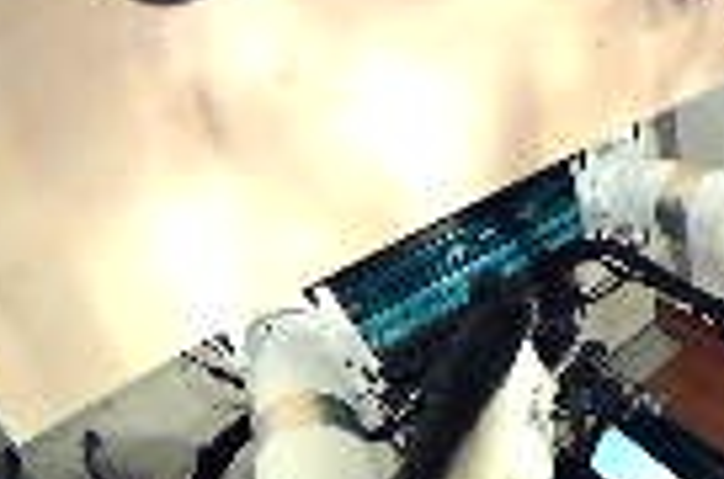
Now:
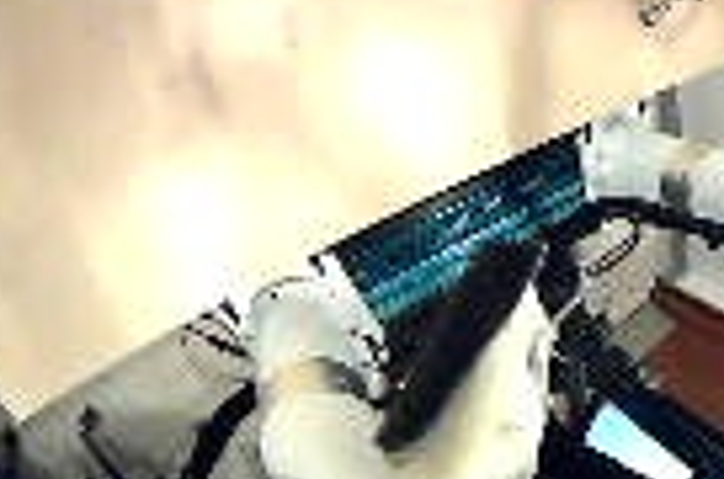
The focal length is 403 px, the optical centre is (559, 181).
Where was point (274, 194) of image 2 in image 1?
[268, 227]
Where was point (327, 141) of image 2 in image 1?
[321, 174]
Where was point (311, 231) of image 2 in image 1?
[306, 266]
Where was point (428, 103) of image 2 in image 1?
[421, 136]
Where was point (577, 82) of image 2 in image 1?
[569, 119]
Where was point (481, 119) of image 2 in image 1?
[475, 151]
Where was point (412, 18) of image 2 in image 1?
[404, 52]
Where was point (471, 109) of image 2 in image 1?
[464, 140]
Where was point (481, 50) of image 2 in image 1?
[474, 82]
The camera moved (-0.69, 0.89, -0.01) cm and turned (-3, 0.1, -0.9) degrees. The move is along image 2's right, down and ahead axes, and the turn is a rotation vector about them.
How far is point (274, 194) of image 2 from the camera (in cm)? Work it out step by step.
In image 1: (268, 227)
Lens distortion: too large to triangulate
Depth by eye ≈ 29.6 cm
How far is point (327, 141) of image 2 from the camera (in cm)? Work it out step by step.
In image 1: (321, 174)
Lens distortion: too large to triangulate
Depth by eye ≈ 31.4 cm
